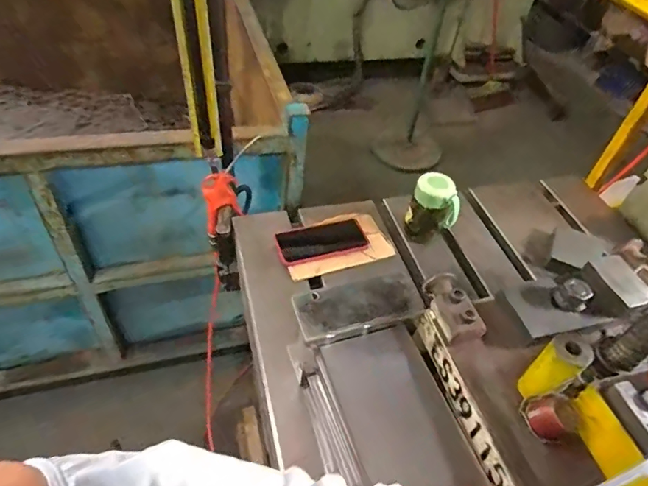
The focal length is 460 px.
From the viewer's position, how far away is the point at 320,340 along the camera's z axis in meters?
0.577

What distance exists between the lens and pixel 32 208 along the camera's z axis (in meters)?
1.063

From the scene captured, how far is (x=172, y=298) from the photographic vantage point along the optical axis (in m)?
1.426

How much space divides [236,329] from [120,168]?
830 mm

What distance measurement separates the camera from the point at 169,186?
3.774 ft

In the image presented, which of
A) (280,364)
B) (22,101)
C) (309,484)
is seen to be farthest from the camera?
(22,101)

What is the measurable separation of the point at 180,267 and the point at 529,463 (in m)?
1.055

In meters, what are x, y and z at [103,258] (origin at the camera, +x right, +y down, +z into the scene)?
(-0.655, 0.045, 1.369)

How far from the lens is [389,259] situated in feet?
2.830

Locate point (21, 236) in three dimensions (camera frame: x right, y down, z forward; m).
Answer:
(-0.734, -0.017, 1.119)

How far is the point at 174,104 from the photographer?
2.090 meters

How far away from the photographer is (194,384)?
68.11 inches

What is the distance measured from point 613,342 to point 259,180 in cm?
91.6

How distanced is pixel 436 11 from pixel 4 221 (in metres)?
2.070

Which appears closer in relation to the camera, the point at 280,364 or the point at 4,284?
the point at 280,364

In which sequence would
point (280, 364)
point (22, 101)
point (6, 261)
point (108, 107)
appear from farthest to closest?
point (108, 107), point (22, 101), point (6, 261), point (280, 364)

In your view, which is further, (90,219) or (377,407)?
(90,219)

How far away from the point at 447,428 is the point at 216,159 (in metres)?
0.654

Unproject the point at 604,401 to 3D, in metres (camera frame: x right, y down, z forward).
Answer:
(0.291, 0.165, 0.482)

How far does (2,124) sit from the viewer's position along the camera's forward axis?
67.91 inches

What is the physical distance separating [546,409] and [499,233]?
1.556ft

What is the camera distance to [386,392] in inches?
23.33

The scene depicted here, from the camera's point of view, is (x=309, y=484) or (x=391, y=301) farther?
(x=391, y=301)
